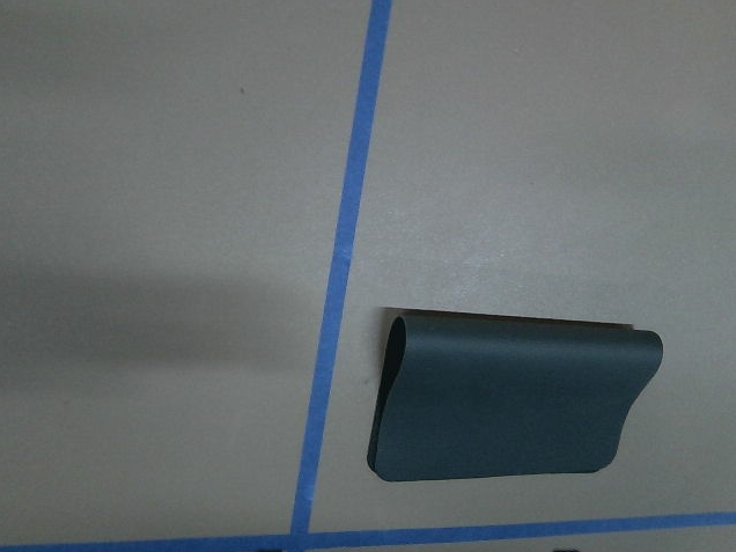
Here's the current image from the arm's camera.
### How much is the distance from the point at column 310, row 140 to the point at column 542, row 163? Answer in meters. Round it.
0.14 meters.

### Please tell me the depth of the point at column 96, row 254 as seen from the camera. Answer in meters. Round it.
0.23 meters.

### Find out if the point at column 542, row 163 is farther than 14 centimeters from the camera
Yes.

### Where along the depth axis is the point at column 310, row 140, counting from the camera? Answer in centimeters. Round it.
26 centimeters.

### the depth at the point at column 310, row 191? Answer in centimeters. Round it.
26 centimeters.

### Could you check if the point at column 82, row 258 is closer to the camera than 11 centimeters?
No.

